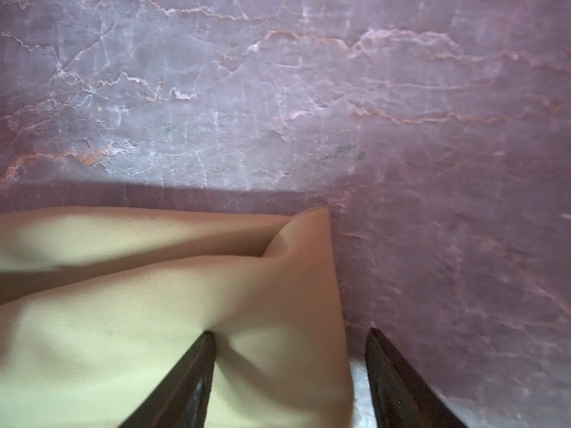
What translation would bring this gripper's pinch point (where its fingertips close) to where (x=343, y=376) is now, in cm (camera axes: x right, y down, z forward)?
(2.3, 1.1, -0.1)

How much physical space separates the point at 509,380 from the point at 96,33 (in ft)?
0.83

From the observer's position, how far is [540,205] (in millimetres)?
89

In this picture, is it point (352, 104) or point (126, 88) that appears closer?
point (352, 104)

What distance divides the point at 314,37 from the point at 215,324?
121 millimetres

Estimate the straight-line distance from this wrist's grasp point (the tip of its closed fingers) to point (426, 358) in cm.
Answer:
5.8

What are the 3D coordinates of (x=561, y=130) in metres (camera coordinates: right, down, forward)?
(0.102, -0.029, 0.087)

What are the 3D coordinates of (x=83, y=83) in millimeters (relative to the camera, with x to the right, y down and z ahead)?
(-117, -71, 139)

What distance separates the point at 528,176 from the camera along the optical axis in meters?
0.09

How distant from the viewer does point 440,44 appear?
0.10 meters

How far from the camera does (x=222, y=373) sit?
0.09 metres

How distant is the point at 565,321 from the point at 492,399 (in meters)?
0.04

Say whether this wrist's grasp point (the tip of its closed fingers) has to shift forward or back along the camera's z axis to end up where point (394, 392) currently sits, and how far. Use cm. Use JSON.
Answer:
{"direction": "back", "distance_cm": 2.4}

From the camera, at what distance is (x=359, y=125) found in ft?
0.34

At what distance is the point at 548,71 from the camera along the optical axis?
8.7cm

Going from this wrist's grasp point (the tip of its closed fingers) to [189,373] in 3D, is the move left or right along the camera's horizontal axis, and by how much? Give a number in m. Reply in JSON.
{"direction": "left", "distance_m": 0.028}

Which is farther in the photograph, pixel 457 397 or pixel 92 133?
pixel 92 133

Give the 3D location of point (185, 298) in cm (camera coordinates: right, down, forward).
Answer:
(-3.8, 3.0, 9.3)

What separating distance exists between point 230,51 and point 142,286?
0.11m

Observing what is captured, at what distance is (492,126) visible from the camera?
0.302 feet

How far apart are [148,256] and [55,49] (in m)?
0.14

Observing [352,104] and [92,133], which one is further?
[92,133]

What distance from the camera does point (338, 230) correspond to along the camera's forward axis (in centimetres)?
10.6

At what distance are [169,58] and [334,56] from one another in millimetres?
86

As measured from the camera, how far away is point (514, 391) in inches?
3.61
